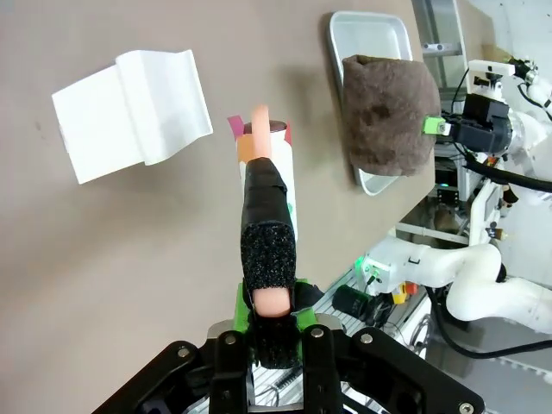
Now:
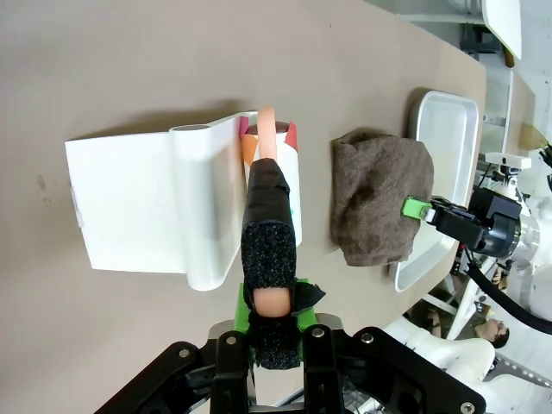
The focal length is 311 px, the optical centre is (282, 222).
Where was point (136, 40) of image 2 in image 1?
[87, 24]
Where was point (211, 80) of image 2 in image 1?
[143, 37]
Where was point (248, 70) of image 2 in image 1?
[169, 25]
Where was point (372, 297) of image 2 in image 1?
[348, 205]
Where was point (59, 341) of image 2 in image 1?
[62, 257]
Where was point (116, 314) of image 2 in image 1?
[105, 224]
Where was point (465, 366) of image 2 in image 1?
[473, 268]
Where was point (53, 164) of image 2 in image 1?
[45, 112]
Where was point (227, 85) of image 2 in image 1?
[155, 38]
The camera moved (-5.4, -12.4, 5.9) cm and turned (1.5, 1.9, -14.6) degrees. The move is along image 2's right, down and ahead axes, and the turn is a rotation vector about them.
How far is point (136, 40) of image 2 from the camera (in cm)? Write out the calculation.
Same point in image 1: (87, 24)
Lens distortion: too large to triangulate
Estimated depth ≈ 18.3 cm
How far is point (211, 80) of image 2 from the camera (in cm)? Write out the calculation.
Same point in image 1: (143, 37)
Lens distortion: too large to triangulate
Estimated depth ≈ 23.4 cm
